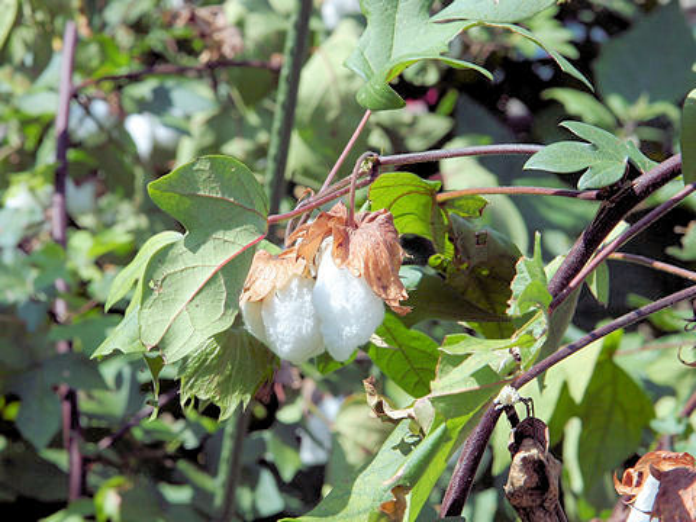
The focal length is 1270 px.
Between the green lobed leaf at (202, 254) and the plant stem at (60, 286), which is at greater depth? the plant stem
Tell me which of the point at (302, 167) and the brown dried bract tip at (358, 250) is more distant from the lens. the point at (302, 167)
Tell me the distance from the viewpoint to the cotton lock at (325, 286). approximately 431 mm
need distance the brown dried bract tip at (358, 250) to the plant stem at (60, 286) approximately 440 mm
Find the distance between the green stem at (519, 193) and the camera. approximately 446 mm
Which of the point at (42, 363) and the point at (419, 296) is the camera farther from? the point at (42, 363)
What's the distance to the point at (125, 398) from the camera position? approximately 836 mm
